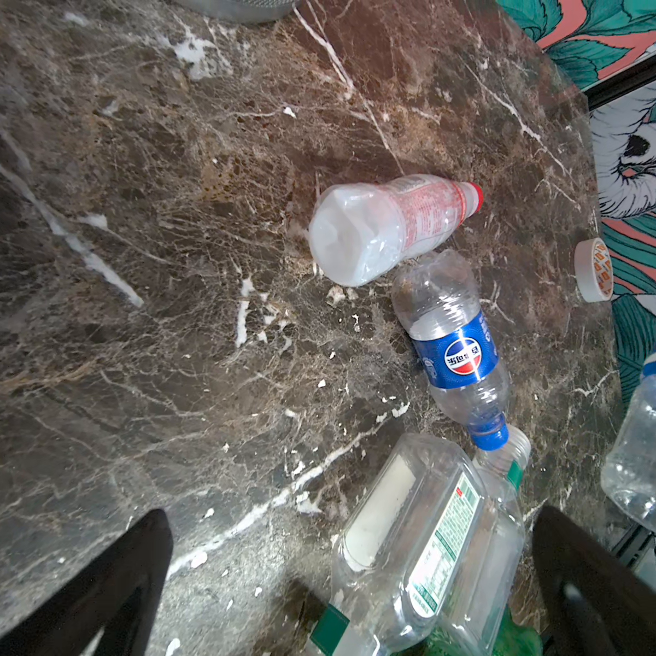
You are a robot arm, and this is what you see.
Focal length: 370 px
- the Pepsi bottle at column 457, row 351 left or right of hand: right
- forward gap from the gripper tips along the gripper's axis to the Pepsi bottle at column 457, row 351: 6.5 in
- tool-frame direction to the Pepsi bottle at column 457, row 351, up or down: down
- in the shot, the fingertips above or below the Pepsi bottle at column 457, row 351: below
